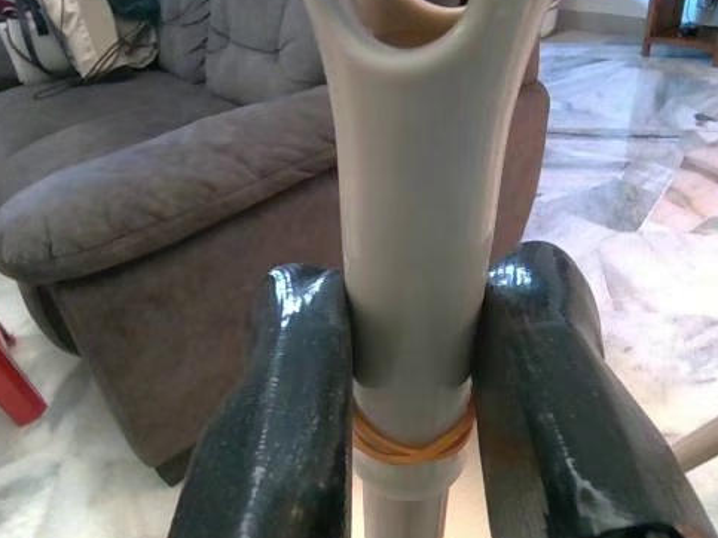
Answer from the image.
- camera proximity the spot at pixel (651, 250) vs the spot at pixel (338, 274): spot at pixel (338, 274)
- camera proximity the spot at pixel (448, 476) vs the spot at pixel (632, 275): spot at pixel (448, 476)
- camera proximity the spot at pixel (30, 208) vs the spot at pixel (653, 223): spot at pixel (30, 208)
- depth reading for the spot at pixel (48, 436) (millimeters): 1135
